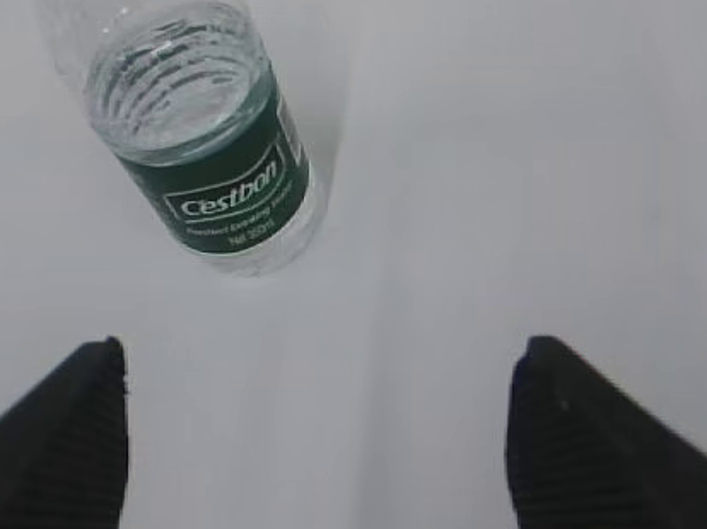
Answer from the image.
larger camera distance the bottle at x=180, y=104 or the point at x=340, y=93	The point at x=340, y=93
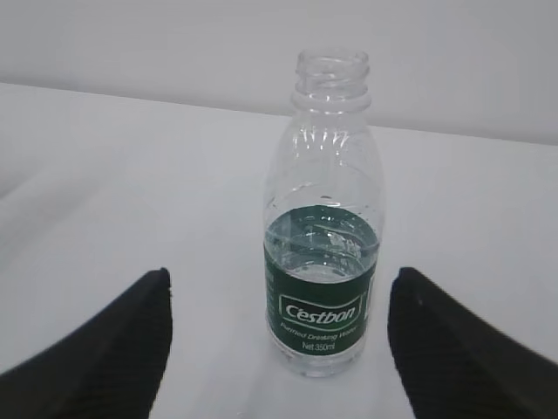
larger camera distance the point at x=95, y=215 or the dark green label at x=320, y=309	The point at x=95, y=215
